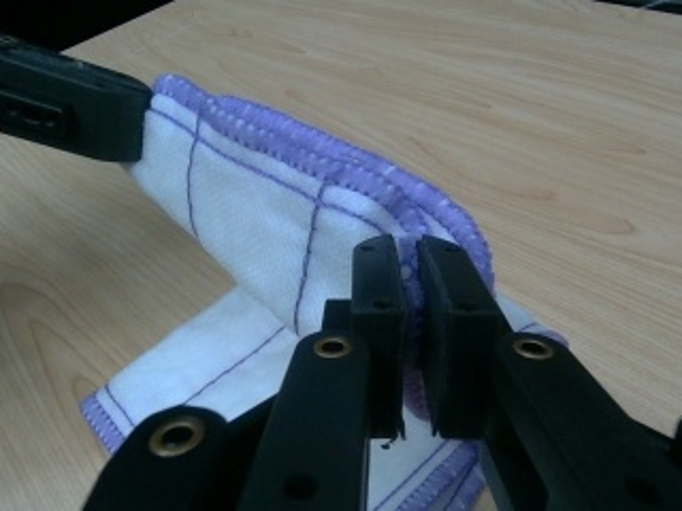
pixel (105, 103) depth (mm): 137
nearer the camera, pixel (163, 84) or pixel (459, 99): pixel (163, 84)
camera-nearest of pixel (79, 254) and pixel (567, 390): pixel (567, 390)
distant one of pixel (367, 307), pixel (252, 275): pixel (252, 275)
